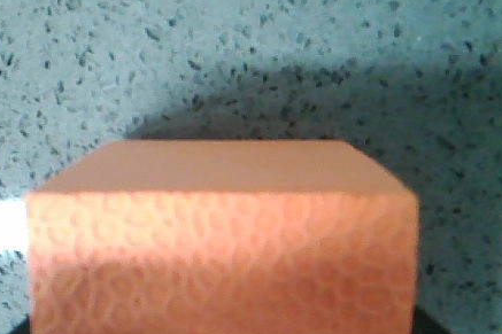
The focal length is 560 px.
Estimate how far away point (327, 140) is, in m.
0.14
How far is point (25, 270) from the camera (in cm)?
15.9
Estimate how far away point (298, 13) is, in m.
0.14
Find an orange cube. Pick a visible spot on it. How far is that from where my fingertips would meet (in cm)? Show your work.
Where the fingertips would meet: at (233, 323), depth: about 11.7 cm
Orange cube: at (224, 284), depth: about 8.5 cm
Forward = object depth - fingertip depth = 8.5 - 11.7 = -3.2 cm
Right of the fingertips: about -0.2 cm
Down from the fingertips: about -1.4 cm
Straight-line distance = sqrt(forward^2 + right^2 + down^2) = sqrt((-3.2)^2 + (-0.2)^2 + (-1.4)^2) = 3.5 cm
